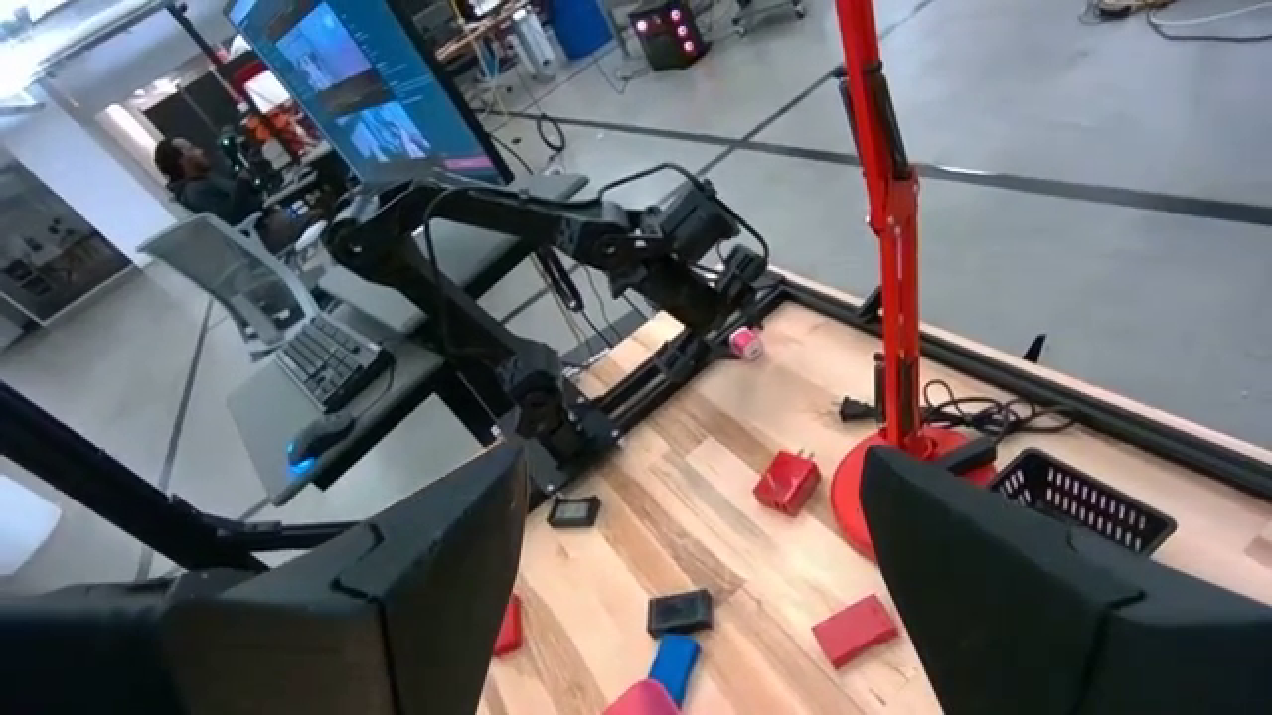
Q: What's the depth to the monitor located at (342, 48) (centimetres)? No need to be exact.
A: 101
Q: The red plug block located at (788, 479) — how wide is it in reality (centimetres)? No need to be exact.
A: 5
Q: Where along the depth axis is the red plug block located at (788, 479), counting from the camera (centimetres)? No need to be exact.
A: 66
